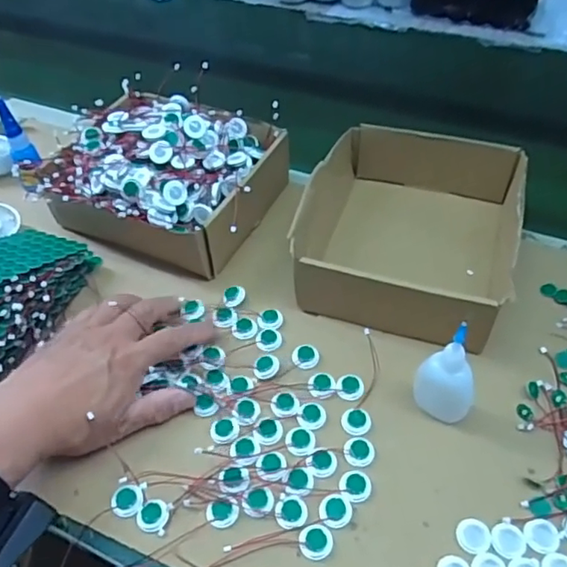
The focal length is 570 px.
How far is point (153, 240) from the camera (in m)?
0.56
